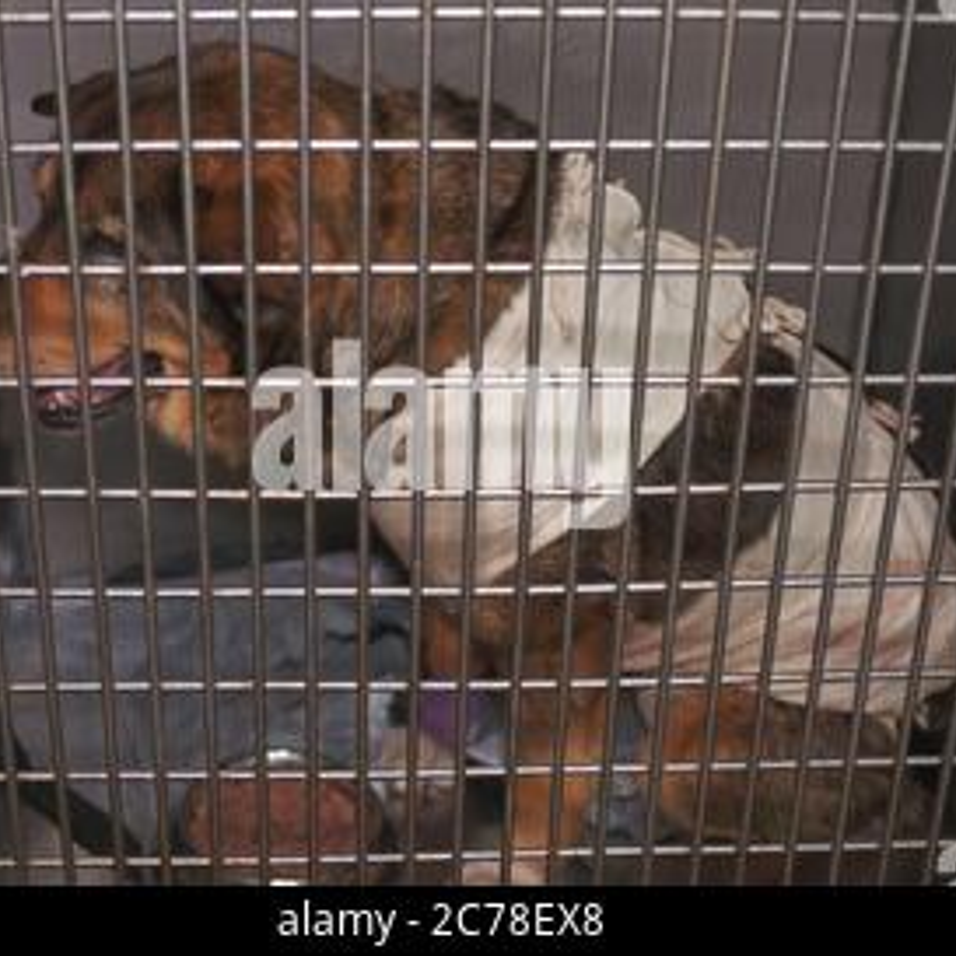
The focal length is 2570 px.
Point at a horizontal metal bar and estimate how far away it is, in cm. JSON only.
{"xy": [330, 379], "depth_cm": 132.4}
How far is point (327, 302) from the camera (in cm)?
141.7
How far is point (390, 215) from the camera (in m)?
1.440
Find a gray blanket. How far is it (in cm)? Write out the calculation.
Pixel: (183, 674)
Endpoints: (12, 709), (407, 642)
Size in pixels = √((407 − 12)² + (709 − 642)²) = 401 px
True size ≈ 24.7 cm
Distance from the camera = focal length × true size / size in pixels = 2570 × 24.7 / 401 = 158.3 cm
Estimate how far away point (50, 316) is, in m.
1.391
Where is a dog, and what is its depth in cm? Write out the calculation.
Pixel: (446, 341)
Endpoints: (47, 96), (922, 789)
Size in pixels = √((922 − 47)² + (789 − 96)²) = 1116 px
True size ≈ 62.4 cm
Distance from the camera = focal length × true size / size in pixels = 2570 × 62.4 / 1116 = 143.7 cm
